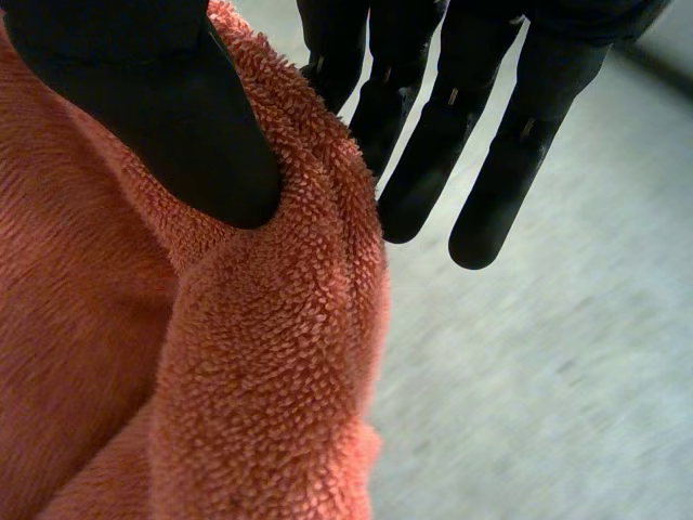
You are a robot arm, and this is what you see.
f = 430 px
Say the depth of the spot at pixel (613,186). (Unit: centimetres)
Roughly 88.3 centimetres from the viewpoint.

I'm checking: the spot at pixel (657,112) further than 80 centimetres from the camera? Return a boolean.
true

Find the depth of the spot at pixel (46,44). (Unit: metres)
Roughly 0.058 metres.

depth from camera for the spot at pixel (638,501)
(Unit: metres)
Close to 0.549 metres.

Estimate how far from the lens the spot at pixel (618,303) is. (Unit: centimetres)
Approximately 71.8 centimetres.

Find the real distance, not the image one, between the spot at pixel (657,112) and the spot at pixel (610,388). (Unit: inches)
Best guess: 32.8 inches.

